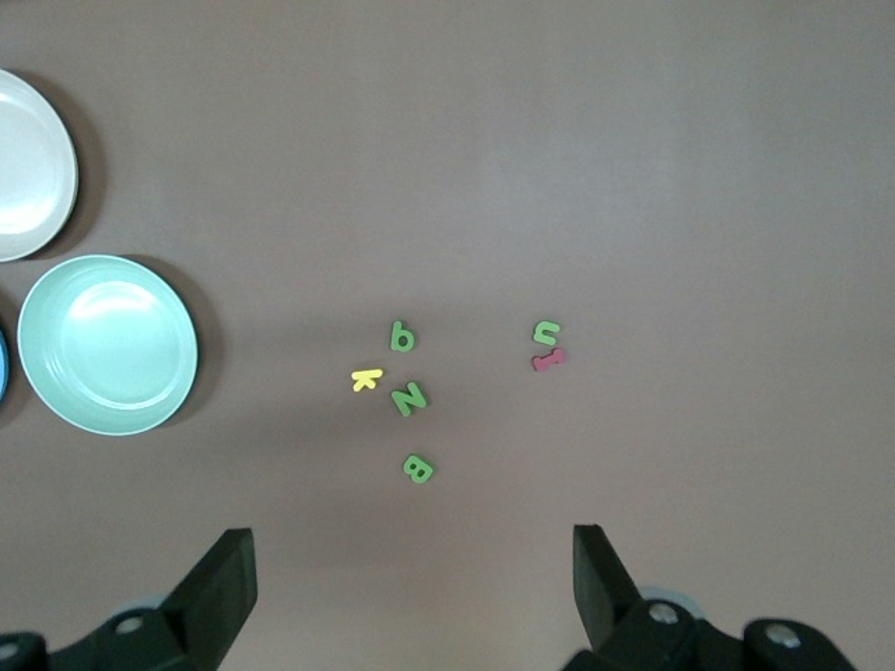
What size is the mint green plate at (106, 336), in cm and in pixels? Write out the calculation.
True size ≈ 19.7 cm
Edges: (107, 256), (107, 434)
Size in pixels = 434 - 256 = 178 px
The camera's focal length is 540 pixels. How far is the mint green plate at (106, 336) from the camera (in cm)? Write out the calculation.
Distance from the camera = focal length * true size / size in pixels = 540 * 19.7 / 178 = 59.8 cm
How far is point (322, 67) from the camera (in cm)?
55.0
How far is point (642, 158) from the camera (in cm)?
55.0
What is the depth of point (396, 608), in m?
0.64
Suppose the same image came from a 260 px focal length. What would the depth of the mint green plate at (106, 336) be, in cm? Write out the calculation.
Distance from the camera = focal length * true size / size in pixels = 260 * 19.7 / 178 = 28.8 cm
